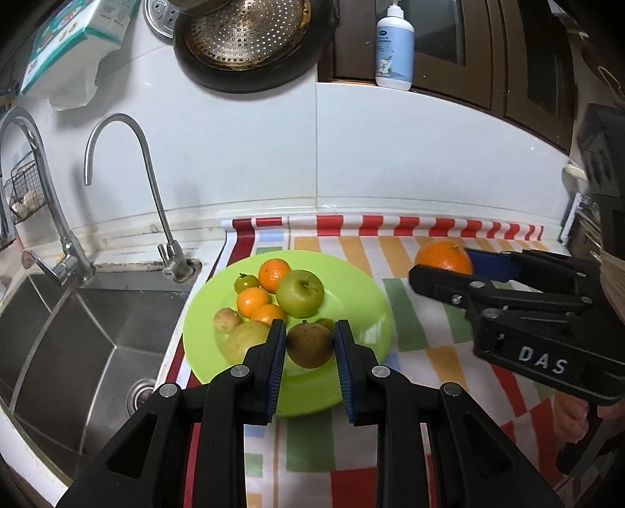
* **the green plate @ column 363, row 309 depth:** 25.6 centimetres
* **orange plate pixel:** not in frame
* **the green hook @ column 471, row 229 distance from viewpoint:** no green hook in this image
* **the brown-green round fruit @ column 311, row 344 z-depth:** 11.2 centimetres
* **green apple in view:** yep
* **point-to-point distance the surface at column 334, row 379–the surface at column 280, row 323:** 11.1 centimetres
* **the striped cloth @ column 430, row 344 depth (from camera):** 22.6 centimetres
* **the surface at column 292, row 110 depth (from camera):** 29.3 centimetres
